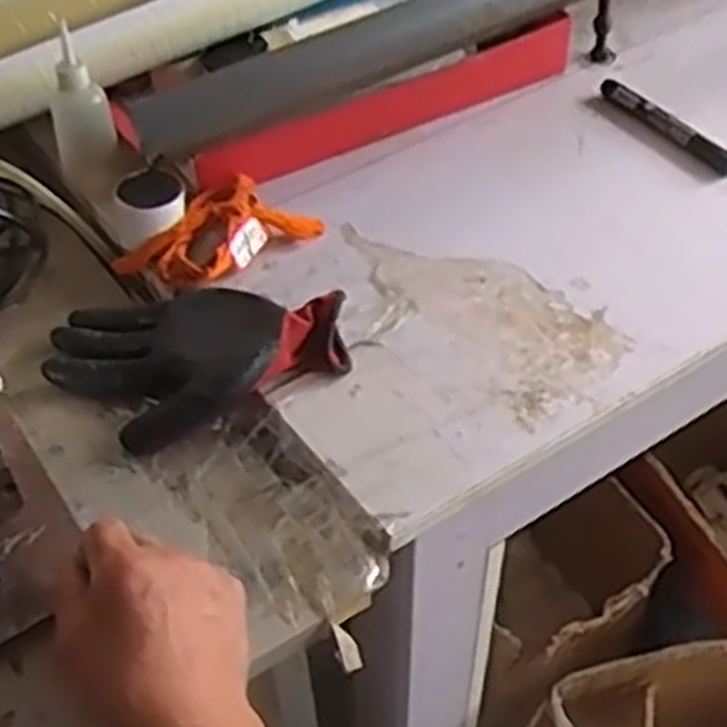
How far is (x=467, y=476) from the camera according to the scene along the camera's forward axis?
0.59 meters

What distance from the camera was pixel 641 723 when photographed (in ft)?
2.90

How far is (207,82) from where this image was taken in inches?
29.73

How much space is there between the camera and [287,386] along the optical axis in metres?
0.65

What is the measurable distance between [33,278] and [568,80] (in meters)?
0.51

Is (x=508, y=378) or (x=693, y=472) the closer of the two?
(x=508, y=378)

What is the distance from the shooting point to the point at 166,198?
28.99 inches

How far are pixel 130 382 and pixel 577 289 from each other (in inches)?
12.44

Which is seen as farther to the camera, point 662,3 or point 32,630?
point 662,3

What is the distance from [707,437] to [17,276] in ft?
3.33

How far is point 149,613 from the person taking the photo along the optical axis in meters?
0.48

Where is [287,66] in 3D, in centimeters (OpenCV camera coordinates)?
(-5.9, -22.9, 78.0)

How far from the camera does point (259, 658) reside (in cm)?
54.1

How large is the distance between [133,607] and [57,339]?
0.29m

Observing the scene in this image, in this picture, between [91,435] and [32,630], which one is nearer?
[32,630]

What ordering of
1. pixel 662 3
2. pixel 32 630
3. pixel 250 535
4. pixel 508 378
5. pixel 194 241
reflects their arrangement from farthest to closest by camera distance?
pixel 662 3
pixel 194 241
pixel 508 378
pixel 250 535
pixel 32 630

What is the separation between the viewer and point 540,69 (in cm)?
91.8

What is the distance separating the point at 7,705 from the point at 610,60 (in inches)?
29.71

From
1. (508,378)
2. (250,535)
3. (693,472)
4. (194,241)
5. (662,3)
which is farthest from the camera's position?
(693,472)

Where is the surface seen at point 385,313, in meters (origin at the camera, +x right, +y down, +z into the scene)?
(0.015, -0.034, 0.702)

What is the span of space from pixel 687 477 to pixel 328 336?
3.092ft

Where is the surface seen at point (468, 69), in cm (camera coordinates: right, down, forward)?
(8.9, -25.0, 87.7)

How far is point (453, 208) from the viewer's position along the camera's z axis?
2.743ft
